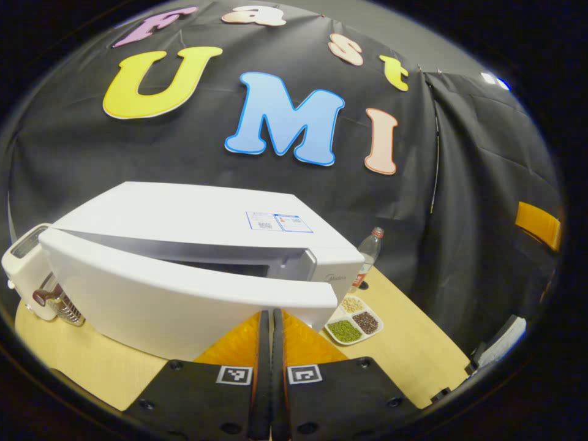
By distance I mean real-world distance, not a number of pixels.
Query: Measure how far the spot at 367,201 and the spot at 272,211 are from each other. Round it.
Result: That's roughly 51 cm.
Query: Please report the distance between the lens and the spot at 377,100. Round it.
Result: The spot at 377,100 sits about 60 cm away.
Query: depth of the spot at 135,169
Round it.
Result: Estimated at 37 cm.
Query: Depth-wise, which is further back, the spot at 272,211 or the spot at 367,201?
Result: That would be the spot at 367,201.
